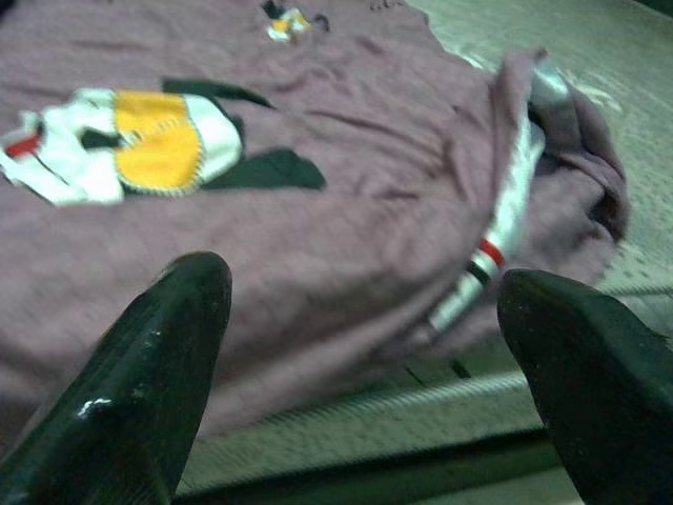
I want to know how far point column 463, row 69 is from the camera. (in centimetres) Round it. By my estimate, point column 463, row 69 is 59 cm from the camera.
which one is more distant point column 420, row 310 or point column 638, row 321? From the camera's viewpoint, the farther of point column 420, row 310 and point column 638, row 321 is point column 420, row 310.
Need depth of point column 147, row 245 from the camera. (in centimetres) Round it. Point column 147, row 245 has a depth from the camera of 25 cm.
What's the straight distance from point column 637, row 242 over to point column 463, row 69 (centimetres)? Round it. Going straight from point column 637, row 242 to point column 463, row 69 covers 32 cm.
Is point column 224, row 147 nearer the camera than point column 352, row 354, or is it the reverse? Depth-wise, of point column 224, row 147 and point column 352, row 354, the nearer is point column 352, row 354.
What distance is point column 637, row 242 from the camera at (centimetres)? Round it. Point column 637, row 242 lies at roughly 43 cm from the camera.
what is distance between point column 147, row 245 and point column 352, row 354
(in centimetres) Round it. Going straight from point column 147, row 245 to point column 352, row 354 covers 14 cm.
